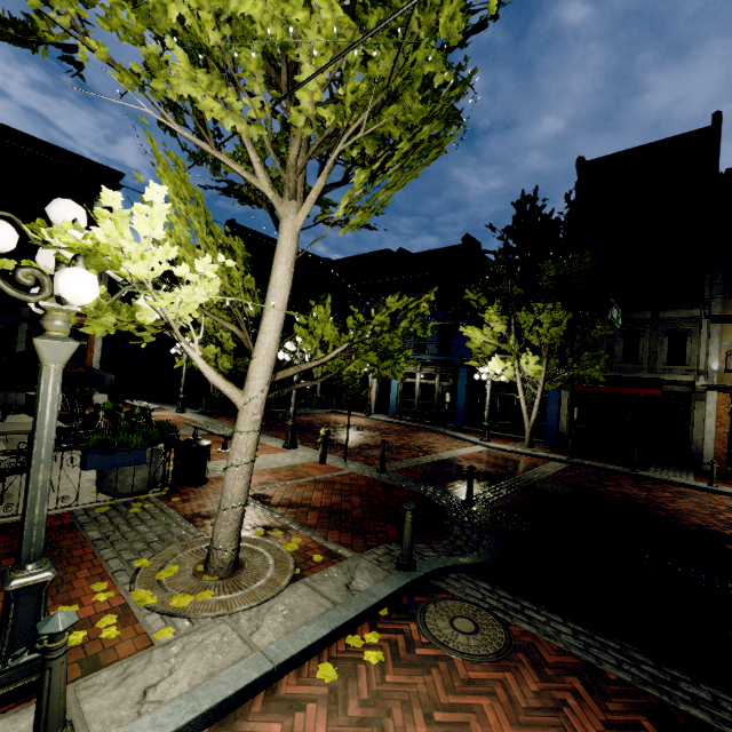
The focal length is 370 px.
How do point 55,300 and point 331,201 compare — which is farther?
point 331,201

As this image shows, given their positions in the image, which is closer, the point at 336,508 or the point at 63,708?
the point at 63,708

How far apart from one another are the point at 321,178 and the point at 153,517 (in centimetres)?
564

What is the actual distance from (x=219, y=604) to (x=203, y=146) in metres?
4.73

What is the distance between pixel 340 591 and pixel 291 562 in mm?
879

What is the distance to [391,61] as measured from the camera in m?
3.15

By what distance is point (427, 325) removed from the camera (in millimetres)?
5324

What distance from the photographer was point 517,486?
33.0 ft

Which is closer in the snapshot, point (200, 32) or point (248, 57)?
point (200, 32)

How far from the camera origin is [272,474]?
29.2 ft

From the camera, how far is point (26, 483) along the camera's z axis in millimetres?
2742

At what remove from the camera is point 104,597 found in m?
3.80

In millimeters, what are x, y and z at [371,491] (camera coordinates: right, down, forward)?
(116, 2815, 8227)

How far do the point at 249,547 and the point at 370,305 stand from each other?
2371 centimetres

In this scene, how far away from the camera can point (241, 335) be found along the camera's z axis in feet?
15.1

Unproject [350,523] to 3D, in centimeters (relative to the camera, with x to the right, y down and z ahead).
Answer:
(-27, 271, 632)

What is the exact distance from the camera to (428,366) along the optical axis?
2344 centimetres

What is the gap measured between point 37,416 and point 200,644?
7.90 feet

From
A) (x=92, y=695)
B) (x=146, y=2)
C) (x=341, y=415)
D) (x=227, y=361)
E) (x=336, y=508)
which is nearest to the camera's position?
(x=92, y=695)

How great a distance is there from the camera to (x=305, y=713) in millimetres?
2879

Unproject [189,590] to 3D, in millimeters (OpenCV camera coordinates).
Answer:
(-1950, 2480, 4039)

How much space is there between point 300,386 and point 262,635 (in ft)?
9.03

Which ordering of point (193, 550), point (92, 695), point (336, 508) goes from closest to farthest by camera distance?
point (92, 695) → point (193, 550) → point (336, 508)
